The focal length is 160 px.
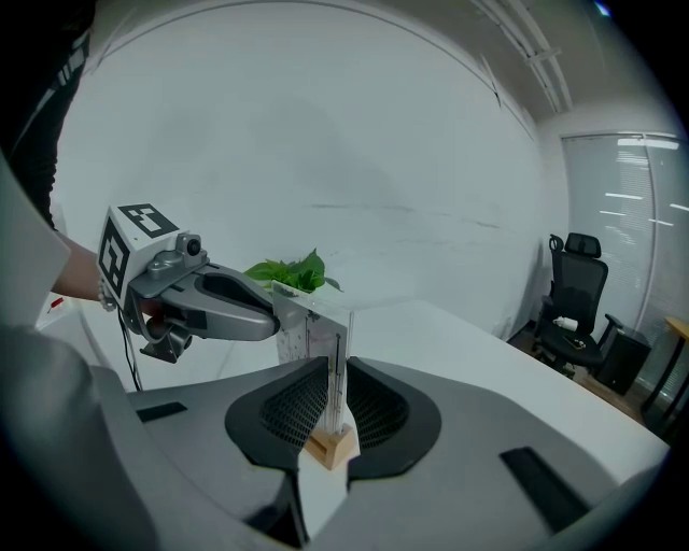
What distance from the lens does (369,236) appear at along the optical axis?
476 millimetres

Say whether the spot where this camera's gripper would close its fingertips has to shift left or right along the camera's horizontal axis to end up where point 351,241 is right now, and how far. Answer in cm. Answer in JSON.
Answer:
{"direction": "right", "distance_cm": 3.1}

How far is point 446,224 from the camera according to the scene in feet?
1.814

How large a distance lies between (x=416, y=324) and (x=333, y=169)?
0.484m

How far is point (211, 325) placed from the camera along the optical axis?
11.4cm

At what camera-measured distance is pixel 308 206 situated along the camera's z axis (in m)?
0.407

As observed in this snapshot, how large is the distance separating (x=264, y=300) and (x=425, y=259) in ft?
1.832

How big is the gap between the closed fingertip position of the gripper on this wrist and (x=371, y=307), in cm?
43.3

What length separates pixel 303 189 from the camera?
15.48 inches

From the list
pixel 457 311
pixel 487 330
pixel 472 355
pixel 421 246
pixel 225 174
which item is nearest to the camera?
pixel 472 355

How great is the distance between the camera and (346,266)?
18.72 inches

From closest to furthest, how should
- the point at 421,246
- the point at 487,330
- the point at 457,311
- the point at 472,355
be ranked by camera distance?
the point at 472,355 → the point at 421,246 → the point at 457,311 → the point at 487,330

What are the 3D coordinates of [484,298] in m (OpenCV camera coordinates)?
(0.818, 0.143, 0.759)

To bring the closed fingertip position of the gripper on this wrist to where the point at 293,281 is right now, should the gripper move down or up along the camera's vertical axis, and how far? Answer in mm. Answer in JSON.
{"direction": "up", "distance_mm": 37}

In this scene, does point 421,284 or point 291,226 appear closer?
point 291,226

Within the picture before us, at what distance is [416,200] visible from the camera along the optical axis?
494 millimetres

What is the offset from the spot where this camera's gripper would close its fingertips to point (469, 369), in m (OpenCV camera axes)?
(0.251, 0.132, 0.133)

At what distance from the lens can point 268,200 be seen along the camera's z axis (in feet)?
1.230

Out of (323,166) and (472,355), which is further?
(323,166)

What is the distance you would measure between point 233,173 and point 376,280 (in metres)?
0.511

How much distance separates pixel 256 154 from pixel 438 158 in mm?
615

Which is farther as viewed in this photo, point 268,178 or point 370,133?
point 370,133

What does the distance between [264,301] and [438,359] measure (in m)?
0.336

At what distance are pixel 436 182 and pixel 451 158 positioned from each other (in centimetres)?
16.0

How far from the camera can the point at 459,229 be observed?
58.0 cm

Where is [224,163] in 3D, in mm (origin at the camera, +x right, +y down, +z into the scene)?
(-307, -287, 315)

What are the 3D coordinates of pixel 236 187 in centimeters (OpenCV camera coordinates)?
(-27.2, -22.0, 34.2)
